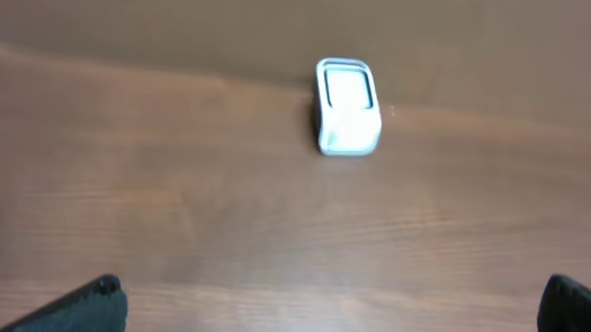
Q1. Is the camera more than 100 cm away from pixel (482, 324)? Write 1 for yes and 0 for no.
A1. 0

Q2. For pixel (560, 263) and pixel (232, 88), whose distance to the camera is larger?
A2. pixel (232, 88)

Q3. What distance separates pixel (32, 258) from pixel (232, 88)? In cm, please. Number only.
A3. 36.6

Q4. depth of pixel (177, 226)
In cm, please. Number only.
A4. 43.9

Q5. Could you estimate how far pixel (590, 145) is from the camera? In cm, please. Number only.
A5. 68.9

